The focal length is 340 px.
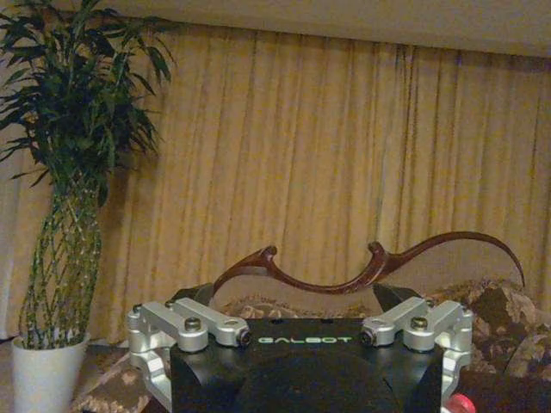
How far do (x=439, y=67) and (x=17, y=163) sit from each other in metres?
2.98

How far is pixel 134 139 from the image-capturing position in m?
1.95

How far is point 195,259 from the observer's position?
2.35 meters

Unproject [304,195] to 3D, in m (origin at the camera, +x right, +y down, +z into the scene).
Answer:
(0.190, -0.107, 2.329)

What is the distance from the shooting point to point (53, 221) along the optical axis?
1665mm

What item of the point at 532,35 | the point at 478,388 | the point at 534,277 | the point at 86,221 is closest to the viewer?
the point at 478,388

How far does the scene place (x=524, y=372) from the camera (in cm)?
127.4

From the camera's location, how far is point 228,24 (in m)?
2.29

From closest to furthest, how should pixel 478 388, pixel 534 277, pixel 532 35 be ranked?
pixel 478 388 < pixel 532 35 < pixel 534 277

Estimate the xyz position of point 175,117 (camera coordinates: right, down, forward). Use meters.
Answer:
(-0.701, -0.650, 2.341)

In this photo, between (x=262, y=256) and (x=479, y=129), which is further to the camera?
(x=479, y=129)

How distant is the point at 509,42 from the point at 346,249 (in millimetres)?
1681

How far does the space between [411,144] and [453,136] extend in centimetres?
29.9

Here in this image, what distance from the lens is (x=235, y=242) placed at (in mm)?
2340

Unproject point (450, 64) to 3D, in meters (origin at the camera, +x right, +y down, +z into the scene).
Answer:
(1.223, -1.029, 2.360)

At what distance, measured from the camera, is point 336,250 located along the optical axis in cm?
233.5

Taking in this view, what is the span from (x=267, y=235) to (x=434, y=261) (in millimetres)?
1060

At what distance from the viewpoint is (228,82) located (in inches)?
92.26

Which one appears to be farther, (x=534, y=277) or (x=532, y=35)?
(x=534, y=277)

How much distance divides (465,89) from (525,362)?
1.81 m

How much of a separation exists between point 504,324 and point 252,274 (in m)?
1.18

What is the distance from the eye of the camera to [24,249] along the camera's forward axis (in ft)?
7.55
